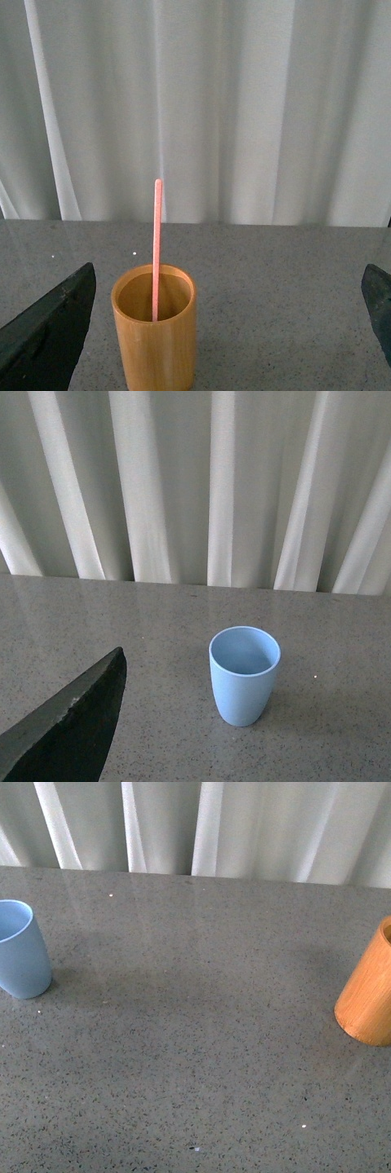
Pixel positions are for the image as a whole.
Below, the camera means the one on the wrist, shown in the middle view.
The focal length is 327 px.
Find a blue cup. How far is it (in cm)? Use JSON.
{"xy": [243, 676], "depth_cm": 32.1}
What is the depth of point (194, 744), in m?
0.369
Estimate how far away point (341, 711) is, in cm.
41.1
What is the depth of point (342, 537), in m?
0.617
